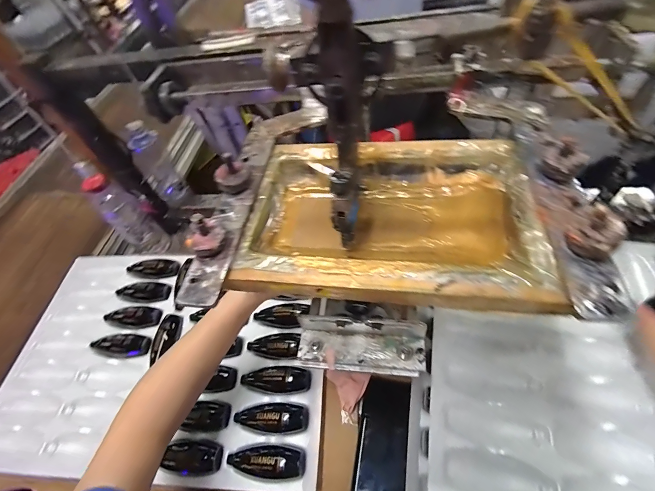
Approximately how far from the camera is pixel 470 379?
1.336ft

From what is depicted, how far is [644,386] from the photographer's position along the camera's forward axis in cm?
37.4

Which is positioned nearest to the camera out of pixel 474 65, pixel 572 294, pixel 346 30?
pixel 346 30

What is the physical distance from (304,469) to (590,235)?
1.357 feet

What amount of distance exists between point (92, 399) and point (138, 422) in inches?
11.11

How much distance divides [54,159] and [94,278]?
29.81 inches

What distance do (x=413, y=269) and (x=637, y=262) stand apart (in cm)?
45.2

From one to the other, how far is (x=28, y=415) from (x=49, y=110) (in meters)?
0.49

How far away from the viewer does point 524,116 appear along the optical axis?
0.30 m

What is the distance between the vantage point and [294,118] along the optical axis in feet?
1.15

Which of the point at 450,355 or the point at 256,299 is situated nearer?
the point at 256,299

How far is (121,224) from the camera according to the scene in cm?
62.9

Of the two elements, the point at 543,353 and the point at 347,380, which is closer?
the point at 543,353

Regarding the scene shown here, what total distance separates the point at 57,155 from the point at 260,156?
3.920 ft

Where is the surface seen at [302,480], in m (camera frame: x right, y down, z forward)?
(-0.032, 0.298, 0.411)

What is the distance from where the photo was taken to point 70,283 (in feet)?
2.18

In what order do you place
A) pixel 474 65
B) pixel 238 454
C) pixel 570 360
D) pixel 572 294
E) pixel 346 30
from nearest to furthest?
pixel 346 30 → pixel 572 294 → pixel 474 65 → pixel 570 360 → pixel 238 454

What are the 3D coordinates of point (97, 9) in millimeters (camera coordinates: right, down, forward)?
(-1447, -1488, 2042)

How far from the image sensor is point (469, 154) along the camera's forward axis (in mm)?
294

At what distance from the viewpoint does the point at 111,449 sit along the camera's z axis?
32.0 cm

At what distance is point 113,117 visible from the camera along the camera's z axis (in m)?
0.56

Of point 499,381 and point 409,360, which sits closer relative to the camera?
point 409,360

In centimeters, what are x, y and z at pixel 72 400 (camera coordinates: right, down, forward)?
(-41.6, 25.3, 53.0)
